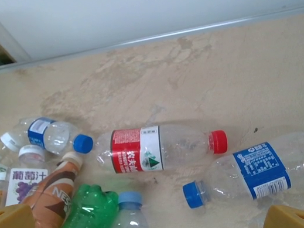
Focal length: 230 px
Input: Along the gripper's pointing direction, would the pale blue cap at x=130, y=197 lie beyond a 10 in advance?
Output: No
Input: Along the gripper's pointing direction, would the red-labelled bottle at x=157, y=147 lie beyond a 9 in advance?
Output: No
Input: Along the gripper's pointing direction, would the blue-labelled bottle at x=259, y=171 lie beyond a 2.3 in advance?
Output: Yes
Input: Is the pale blue cap at x=130, y=197 leftwards compared to the claw?
Output: Yes
Input: left/right distance from the fingertips to the blue-labelled bottle at x=259, y=171
Reply in plain English.
Output: 4.7 in right or so.
Input: Looking at the image, is the red-labelled bottle at x=157, y=147 situated on the gripper's left or right? Reply in plain English.
Output: Right, judging by the image.
